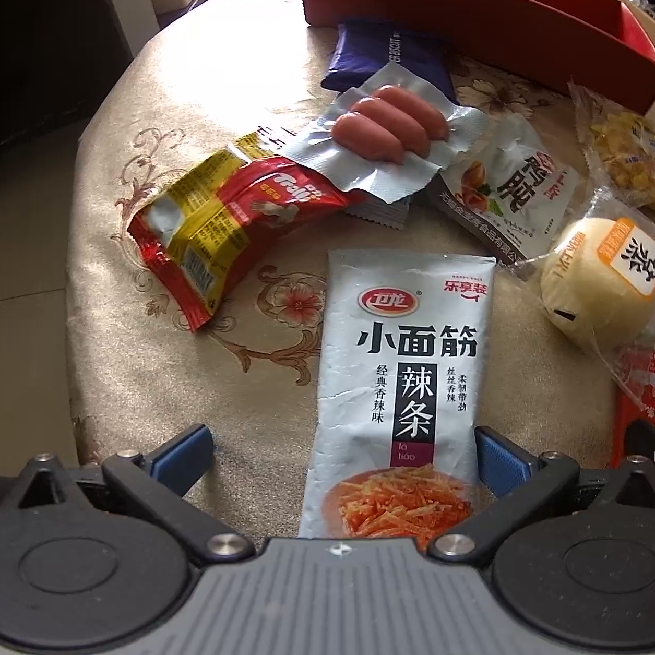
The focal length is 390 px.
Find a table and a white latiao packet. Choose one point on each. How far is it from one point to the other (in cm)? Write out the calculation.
Table: pixel (123, 372), depth ≈ 15.1 cm
White latiao packet: pixel (402, 373), depth ≈ 13.5 cm
Difference in the image plane ≈ 11.7 cm
Depth difference = 15.1 - 13.5 = 1.6 cm
Straight-line distance = √(difference in the image plane² + depth difference²) = √(11.7² + 1.6²) = 11.8 cm
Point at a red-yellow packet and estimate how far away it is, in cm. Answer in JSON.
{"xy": [227, 219], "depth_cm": 14.7}
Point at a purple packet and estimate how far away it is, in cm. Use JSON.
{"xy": [389, 55], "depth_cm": 18.6}
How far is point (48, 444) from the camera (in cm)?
40.3
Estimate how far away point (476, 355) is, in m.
0.14
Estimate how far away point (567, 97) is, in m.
0.22
